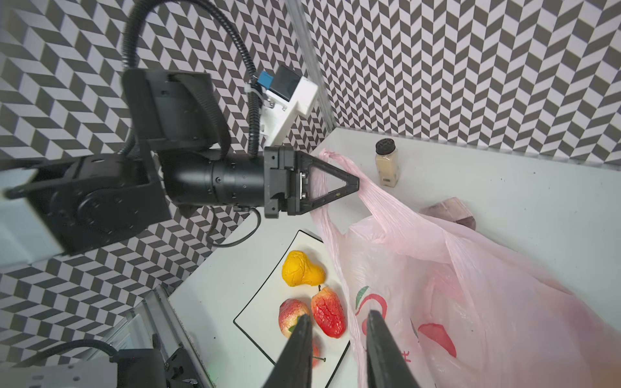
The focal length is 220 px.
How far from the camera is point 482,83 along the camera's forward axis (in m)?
0.46

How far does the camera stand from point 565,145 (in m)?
0.44

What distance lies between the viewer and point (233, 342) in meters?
0.41

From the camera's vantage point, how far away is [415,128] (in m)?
0.62

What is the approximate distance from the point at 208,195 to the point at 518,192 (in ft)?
1.76

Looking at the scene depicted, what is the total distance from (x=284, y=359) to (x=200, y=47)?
645 millimetres

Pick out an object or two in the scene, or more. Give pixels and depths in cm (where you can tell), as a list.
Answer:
- yellow pear (303, 268): 40.2 cm
- bag handle (331, 156): 26.7 cm
- plastic bag (470, 268)
- plate (260, 303): 44.1 cm

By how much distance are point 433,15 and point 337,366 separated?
0.62 meters

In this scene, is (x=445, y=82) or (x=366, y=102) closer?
(x=445, y=82)

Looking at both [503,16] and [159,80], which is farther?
[503,16]

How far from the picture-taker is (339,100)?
2.355 ft

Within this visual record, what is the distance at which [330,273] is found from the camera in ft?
1.43

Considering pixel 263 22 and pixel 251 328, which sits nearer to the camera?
pixel 251 328

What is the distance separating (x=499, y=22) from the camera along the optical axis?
0.38 meters

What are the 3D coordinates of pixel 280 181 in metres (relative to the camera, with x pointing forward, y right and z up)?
(0.205, -0.046, 0.018)

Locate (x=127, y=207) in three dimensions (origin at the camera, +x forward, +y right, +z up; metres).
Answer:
(0.178, -0.167, -0.004)

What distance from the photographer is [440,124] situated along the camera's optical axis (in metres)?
0.57

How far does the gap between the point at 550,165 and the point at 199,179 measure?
0.63m
